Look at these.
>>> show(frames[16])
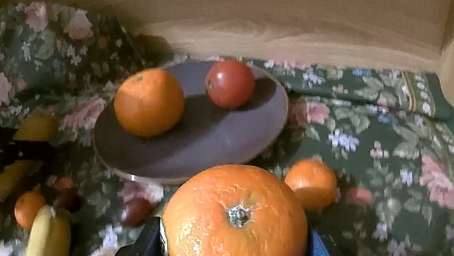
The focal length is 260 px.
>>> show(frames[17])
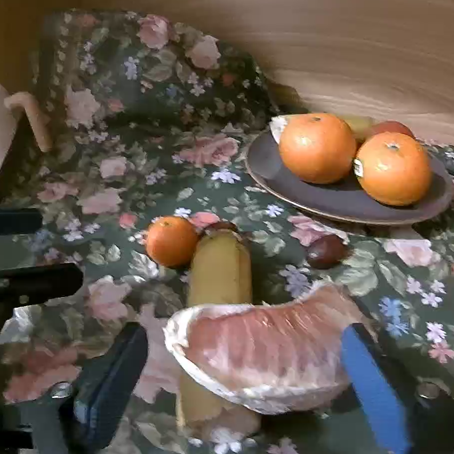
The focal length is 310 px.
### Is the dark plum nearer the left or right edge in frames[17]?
right

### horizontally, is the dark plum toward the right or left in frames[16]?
left

